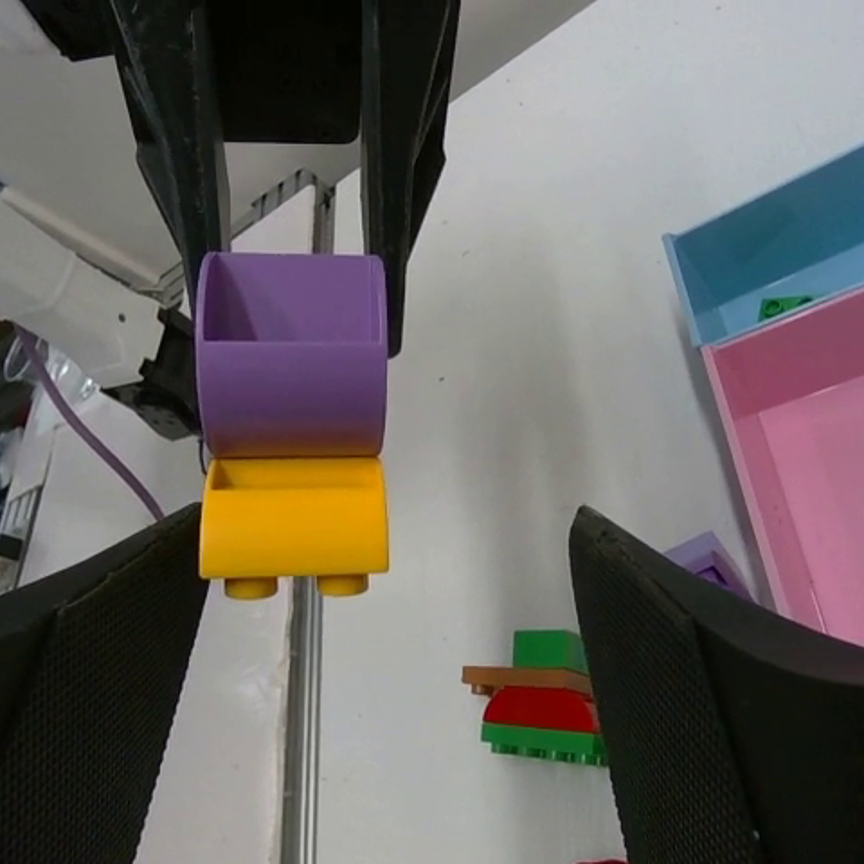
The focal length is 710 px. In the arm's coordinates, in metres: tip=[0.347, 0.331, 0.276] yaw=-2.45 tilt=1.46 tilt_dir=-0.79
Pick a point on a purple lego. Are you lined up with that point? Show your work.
Purple lego: at (288, 324)
Going straight down, the gripper lands at: (390, 521)
Offset right in the picture ≈ 0.006 m, after correcting for the viewing angle (in raw pixels, the point is left of the landing spot)
Offset up in the picture ≈ 0.024 m
Picture right, in the arm's axes = (cos(yaw), sin(yaw)) = (cos(-2.45), sin(-2.45)) = (-0.770, -0.638)
Picture up, in the arm's axes = (-sin(yaw), cos(yaw)) = (0.638, -0.770)
Move = offset right · picture right + offset up · picture up = 0.006 · (-0.770, -0.638) + 0.024 · (0.638, -0.770) = (0.011, -0.022) m
Target = tip + move = (0.347, 0.331) + (0.011, -0.022) = (0.358, 0.309) m
Length of the move = √(0.011² + (-0.022)²) = 0.025 m
Lined up (within 0.02 m)? 0.025 ≥ 0.02, so no
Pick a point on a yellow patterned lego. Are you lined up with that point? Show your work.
Yellow patterned lego: at (281, 517)
Going straight down, the gripper lands at: (390, 521)
Offset right in the picture ≈ 0.003 m
Offset up in the picture ≈ -0.013 m
Picture right, in the arm's axes = (cos(yaw), sin(yaw)) = (cos(-2.45), sin(-2.45)) = (-0.770, -0.638)
Picture up, in the arm's axes = (-sin(yaw), cos(yaw)) = (0.638, -0.770)
Move = offset right · picture right + offset up · picture up = 0.003 · (-0.770, -0.638) + (-0.013) · (0.638, -0.770) = (-0.011, 0.008) m
Target = tip + move = (0.347, 0.331) + (-0.011, 0.008) = (0.336, 0.339) m
Length of the move = √((-0.011)² + 0.008²) = 0.014 m
Lined up (within 0.02 m)? 0.014 < 0.02, so yes
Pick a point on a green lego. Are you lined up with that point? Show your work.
Green lego: at (537, 648)
Going straight down, the gripper lands at: (390, 521)
Offset right in the picture ≈ -0.086 m, after correcting for the viewing angle (in raw pixels, the point is right of the landing spot)
Offset up in the picture ≈ 0.036 m, after correcting for the viewing angle (in raw pixels, the point is below the landing spot)
Picture right, in the arm's axes = (cos(yaw), sin(yaw)) = (cos(-2.45), sin(-2.45)) = (-0.770, -0.638)
Picture up, in the arm's axes = (-sin(yaw), cos(yaw)) = (0.638, -0.770)
Move = offset right · picture right + offset up · picture up = -0.086 · (-0.770, -0.638) + 0.036 · (0.638, -0.770) = (0.089, 0.027) m
Target = tip + move = (0.347, 0.331) + (0.089, 0.027) = (0.436, 0.358) m
Length of the move = √(0.089² + 0.027²) = 0.093 m
Lined up (within 0.02 m)? 0.093 ≥ 0.02, so no
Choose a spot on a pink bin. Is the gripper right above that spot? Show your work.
Pink bin: at (857, 404)
Going straight down, the gripper lands at: (390, 521)
Offset right in the picture ≈ 0.089 m
Offset up in the picture ≈ 0.133 m
Picture right, in the arm's axes = (cos(yaw), sin(yaw)) = (cos(-2.45), sin(-2.45)) = (-0.770, -0.638)
Picture up, in the arm's axes = (-sin(yaw), cos(yaw)) = (0.638, -0.770)
Move = offset right · picture right + offset up · picture up = 0.089 · (-0.770, -0.638) + 0.133 · (0.638, -0.770) = (0.016, -0.159) m
Target = tip + move = (0.347, 0.331) + (0.016, -0.159) = (0.363, 0.172) m
Length of the move = √(0.016² + (-0.159)²) = 0.160 m
Lined up (within 0.02 m)? 0.160 ≥ 0.02, so no
